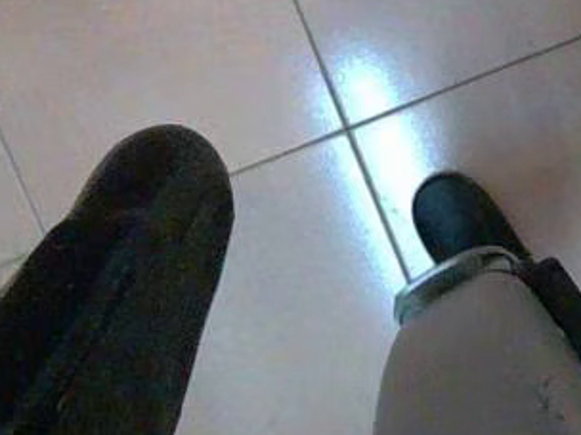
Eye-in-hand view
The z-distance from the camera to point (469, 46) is 614 mm.
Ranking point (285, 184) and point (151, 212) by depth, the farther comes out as point (285, 184).
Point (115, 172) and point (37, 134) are 658 mm apart.
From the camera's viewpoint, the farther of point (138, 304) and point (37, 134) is point (37, 134).
